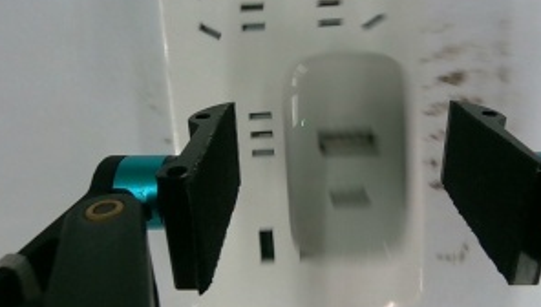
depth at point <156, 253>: 18.0 cm
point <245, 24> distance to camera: 13.0 cm
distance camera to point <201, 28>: 13.1 cm
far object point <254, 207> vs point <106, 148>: Point <106, 148>
